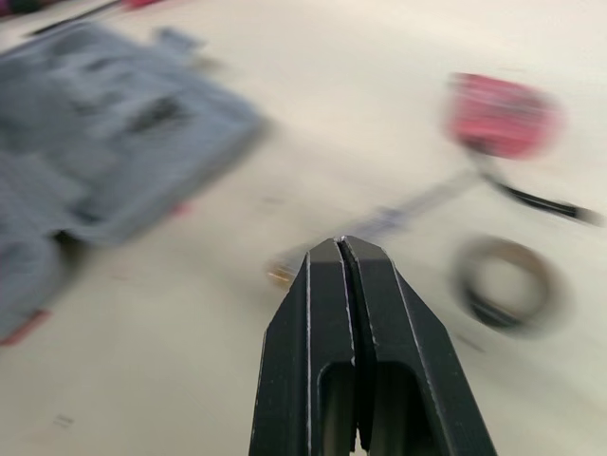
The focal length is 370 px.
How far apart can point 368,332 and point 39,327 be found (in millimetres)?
169

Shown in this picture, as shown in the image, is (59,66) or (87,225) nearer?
(87,225)

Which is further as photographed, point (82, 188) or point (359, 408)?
point (82, 188)

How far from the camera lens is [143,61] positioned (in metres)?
0.288

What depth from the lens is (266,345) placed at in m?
0.063

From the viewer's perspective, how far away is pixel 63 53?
292 mm

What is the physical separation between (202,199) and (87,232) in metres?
0.060

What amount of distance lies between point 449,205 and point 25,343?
0.718 ft

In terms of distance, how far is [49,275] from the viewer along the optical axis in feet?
0.565

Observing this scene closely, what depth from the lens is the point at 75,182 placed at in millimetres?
207

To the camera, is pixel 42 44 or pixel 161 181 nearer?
pixel 161 181

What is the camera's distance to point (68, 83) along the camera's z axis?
0.898ft

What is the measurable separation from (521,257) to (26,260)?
0.797 feet

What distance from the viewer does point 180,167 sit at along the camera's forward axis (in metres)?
0.221

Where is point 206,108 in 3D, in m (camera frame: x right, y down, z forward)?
(-0.066, -0.080, 0.253)

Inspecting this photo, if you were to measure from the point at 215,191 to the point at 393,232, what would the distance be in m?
0.103

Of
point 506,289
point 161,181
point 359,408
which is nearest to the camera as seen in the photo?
point 359,408

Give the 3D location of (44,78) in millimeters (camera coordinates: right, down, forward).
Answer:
(-193, -110, 276)

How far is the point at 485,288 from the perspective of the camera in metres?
0.176

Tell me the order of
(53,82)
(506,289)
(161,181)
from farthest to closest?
(53,82) → (161,181) → (506,289)

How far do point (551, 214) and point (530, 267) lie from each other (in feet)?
0.135

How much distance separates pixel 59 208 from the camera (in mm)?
190

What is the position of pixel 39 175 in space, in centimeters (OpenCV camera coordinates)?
(-14.9, -2.9, 20.8)
